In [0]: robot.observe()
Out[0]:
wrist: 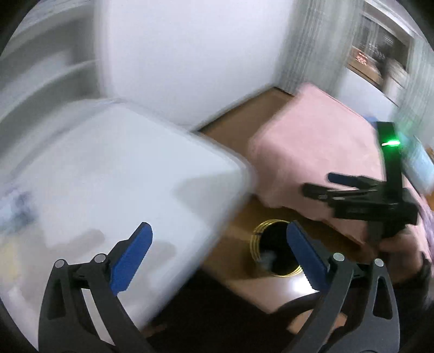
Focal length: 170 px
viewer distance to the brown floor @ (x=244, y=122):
157.4 cm
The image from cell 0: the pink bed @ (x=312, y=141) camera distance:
78.7 cm
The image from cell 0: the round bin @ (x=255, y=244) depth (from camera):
58.0 cm
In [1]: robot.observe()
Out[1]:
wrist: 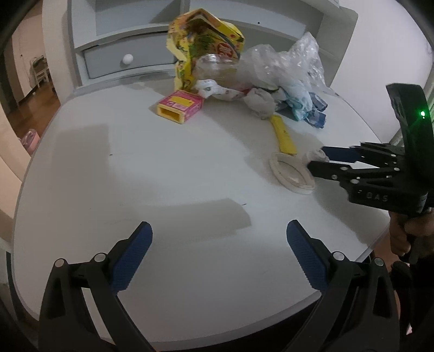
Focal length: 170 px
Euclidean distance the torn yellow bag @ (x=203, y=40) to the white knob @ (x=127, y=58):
22.2 cm
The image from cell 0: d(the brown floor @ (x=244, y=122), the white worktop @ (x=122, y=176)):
151.6 cm
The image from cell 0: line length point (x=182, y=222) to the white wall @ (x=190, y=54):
88.9 cm
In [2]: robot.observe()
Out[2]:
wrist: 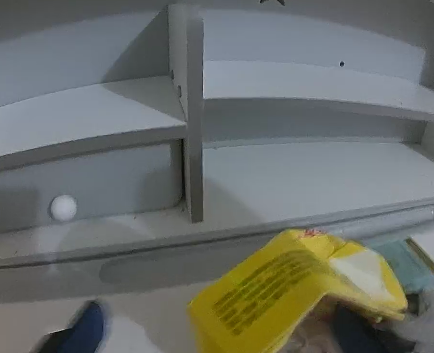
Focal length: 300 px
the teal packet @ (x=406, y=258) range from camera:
20.3 cm
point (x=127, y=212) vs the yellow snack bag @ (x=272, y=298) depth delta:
20.3 cm
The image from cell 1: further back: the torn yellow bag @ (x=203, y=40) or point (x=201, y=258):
The torn yellow bag @ (x=203, y=40)
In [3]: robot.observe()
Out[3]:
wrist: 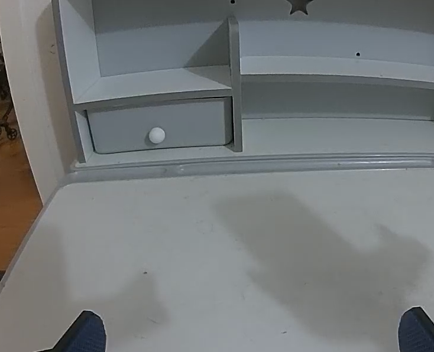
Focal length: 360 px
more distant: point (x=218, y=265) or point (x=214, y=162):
Point (x=214, y=162)
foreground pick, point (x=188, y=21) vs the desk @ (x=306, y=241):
The desk @ (x=306, y=241)
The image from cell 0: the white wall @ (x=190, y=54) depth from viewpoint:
71.3 cm
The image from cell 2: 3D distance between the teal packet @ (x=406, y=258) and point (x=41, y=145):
31.4 cm
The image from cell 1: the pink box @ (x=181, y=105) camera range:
19.2 cm
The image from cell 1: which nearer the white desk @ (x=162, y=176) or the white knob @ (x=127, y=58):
The white desk
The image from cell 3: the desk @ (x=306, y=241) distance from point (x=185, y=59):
42.2 cm
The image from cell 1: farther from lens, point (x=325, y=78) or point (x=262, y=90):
Point (x=325, y=78)
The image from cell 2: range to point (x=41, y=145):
21.0 cm
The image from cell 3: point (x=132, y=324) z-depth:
29.9 cm
